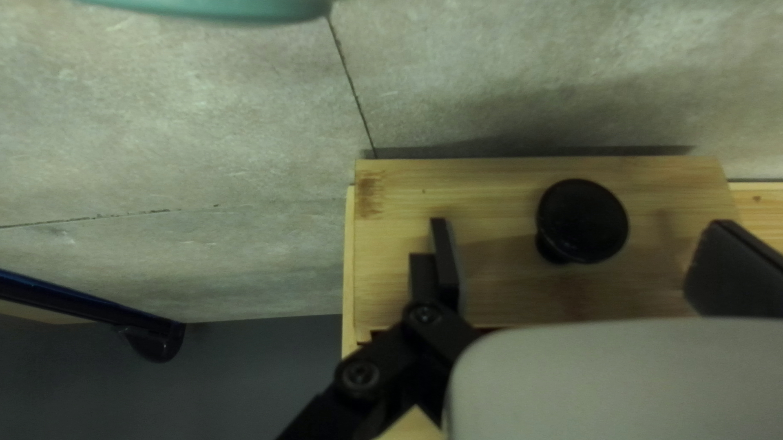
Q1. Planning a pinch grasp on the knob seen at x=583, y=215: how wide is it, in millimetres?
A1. 34 millimetres

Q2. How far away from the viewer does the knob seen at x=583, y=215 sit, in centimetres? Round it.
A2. 16 centimetres

